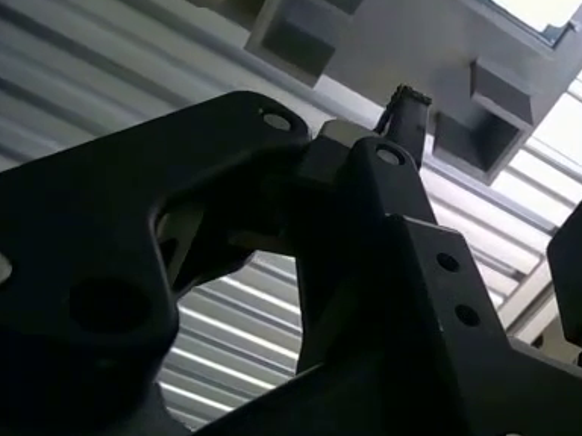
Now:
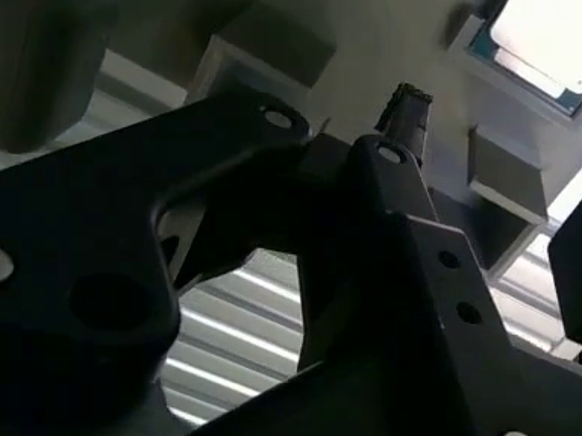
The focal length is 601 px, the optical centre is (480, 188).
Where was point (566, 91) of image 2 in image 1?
[548, 26]
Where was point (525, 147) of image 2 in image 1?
[516, 75]
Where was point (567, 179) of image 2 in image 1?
[550, 105]
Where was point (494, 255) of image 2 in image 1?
[491, 159]
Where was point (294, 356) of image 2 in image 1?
hidden
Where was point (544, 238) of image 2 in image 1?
[533, 158]
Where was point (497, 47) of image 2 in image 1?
out of view
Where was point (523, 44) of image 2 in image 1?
out of view
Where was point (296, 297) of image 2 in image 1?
hidden
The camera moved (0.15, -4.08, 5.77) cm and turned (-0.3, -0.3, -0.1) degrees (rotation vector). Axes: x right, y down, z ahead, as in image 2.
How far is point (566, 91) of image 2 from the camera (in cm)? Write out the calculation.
Match in image 1: (548, 26)
Lens distortion: small
Without the rotation = (548, 26) rotated by (0.3, 0.3, 0.1) degrees = (552, 23)
Disparity in y = 23 - 91 = -68 px
Pixels from centre = 23 - 188 = -165 px
Depth = (focal length * move down - pixels from centre * move ahead) / disparity = (601 * (-4.08) - (-165) * 5.77) / (-68) = (-2452.08 - (-952.05)) / (-68) = -1500.03 / (-68) = 22.1 cm
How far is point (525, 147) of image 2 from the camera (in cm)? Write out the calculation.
Match in image 1: (516, 75)
Lens distortion: small
Without the rotation = (516, 75) rotated by (0.3, 0.3, 0.1) degrees = (519, 72)
Disparity in y = 72 - 147 = -75 px
Pixels from centre = 72 - 188 = -116 px
Depth = (focal length * move down - pixels from centre * move ahead) / disparity = (601 * (-4.08) - (-116) * 5.77) / (-75) = (-2452.08 - (-669.32)) / (-75) = -1782.76 / (-75) = 23.8 cm
